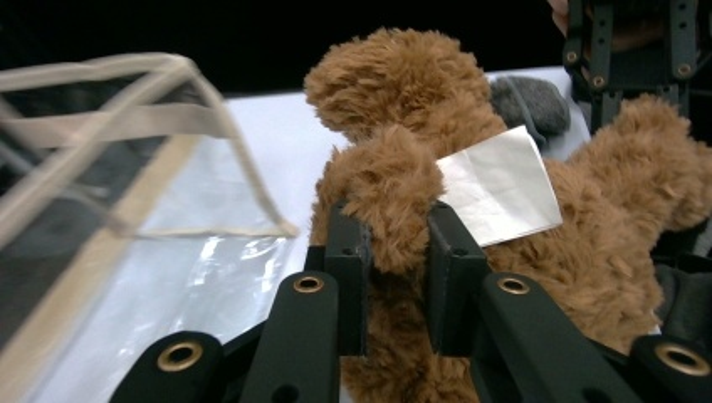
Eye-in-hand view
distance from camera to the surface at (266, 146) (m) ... 0.48
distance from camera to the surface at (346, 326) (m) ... 0.08
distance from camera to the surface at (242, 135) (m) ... 0.51
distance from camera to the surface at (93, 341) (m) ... 0.34
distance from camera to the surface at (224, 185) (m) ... 0.45
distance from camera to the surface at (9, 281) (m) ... 0.39
